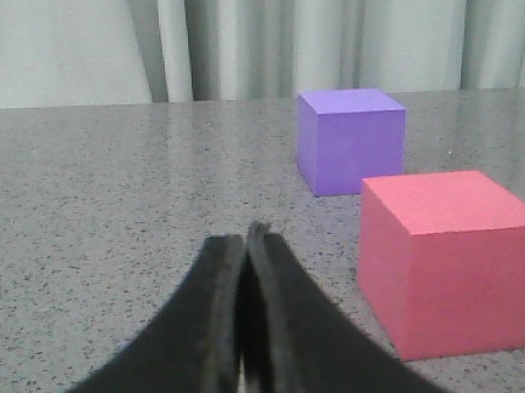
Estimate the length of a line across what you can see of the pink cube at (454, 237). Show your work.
Physical size ≈ 8.1 cm
Edge pixels: (450, 173), (462, 353)
Apparent size = √((462 − 450)² + (353 − 173)²) = 180 px
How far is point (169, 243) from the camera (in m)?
0.35
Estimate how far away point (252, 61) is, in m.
0.67
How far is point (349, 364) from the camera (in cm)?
7.2
